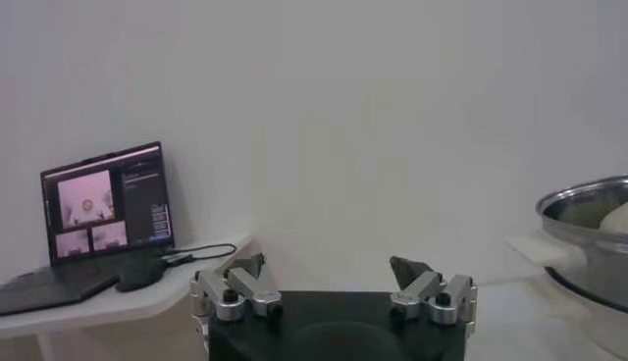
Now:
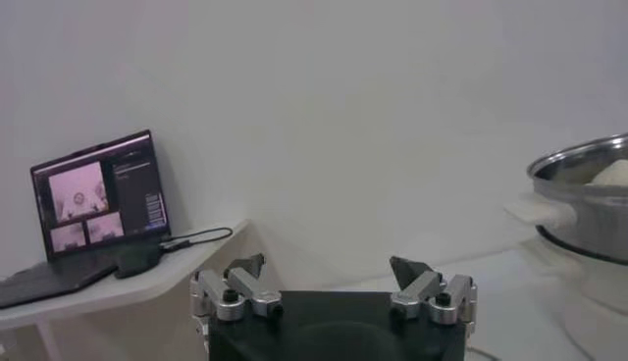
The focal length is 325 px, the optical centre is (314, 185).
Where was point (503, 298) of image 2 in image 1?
[507, 333]
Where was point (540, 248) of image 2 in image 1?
[547, 289]
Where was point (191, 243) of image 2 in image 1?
[194, 258]
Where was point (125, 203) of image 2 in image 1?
[131, 212]
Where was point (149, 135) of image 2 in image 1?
[159, 147]
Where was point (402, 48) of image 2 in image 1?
[414, 74]
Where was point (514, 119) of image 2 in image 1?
[523, 149]
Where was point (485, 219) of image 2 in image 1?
[490, 248]
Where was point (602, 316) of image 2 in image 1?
out of view
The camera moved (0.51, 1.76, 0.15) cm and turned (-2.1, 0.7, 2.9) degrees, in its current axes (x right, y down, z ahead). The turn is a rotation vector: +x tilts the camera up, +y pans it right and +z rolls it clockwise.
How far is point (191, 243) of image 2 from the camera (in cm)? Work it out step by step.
Match in image 1: (194, 258)
Lens distortion: small
Corrected for the turn = (194, 258) rotated by (2.1, -0.7, -2.9) degrees = (194, 252)
Parallax in y = 252 − 243 = 9 px, too small to triangulate
Depth ≈ 59.7 cm
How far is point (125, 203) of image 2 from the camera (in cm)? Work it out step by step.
Match in image 1: (131, 212)
Lens distortion: small
Corrected for the turn = (131, 212) rotated by (2.1, -0.7, -2.9) degrees = (128, 210)
Parallax in y = 210 − 203 = 7 px, too small to triangulate
Depth ≈ 75.6 cm
